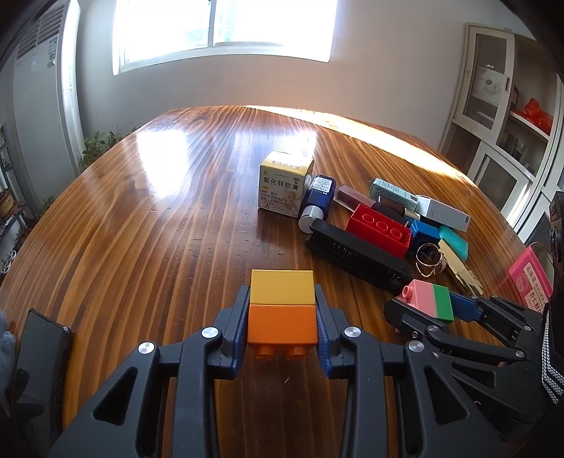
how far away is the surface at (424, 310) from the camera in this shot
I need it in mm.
117 mm
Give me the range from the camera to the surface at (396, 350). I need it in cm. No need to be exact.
7 cm
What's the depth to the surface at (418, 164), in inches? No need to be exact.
16 in
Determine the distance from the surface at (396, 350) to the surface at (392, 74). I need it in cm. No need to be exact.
143 cm
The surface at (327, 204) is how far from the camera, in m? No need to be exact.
0.21 m
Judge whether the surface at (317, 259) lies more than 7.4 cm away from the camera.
yes
